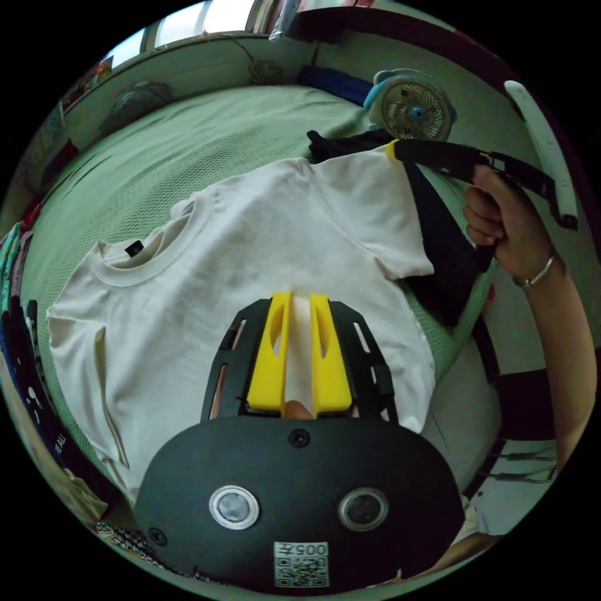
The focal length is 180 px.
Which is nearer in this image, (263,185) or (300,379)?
(300,379)

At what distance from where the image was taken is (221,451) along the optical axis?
4.1 centimetres

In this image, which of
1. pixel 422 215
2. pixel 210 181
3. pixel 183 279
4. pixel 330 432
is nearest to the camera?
pixel 330 432

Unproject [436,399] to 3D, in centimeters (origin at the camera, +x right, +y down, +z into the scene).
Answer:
(87.1, 61.3, 85.3)

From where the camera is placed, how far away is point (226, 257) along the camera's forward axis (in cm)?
20.0

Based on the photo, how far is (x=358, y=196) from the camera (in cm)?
25.5

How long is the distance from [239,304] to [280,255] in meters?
0.082

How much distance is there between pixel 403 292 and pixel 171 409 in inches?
14.05

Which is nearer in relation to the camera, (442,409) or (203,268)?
(203,268)

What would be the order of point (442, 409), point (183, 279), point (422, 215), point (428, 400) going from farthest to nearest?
point (442, 409)
point (422, 215)
point (428, 400)
point (183, 279)

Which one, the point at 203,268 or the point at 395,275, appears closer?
the point at 203,268

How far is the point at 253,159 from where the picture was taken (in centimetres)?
27.3

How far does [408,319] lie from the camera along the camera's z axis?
23.2 cm

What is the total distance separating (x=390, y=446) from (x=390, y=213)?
316mm

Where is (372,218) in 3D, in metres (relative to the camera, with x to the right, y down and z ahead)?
(0.113, -0.142, 0.253)

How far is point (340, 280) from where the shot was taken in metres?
0.228

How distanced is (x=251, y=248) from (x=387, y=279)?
196mm

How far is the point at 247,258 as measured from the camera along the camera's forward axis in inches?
8.18

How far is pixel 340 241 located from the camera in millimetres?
242

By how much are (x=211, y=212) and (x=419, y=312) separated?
0.348m

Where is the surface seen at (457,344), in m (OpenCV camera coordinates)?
(0.307, 0.077, 0.264)

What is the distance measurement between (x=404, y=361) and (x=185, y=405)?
0.288 meters

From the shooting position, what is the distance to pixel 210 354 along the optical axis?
17.8 centimetres
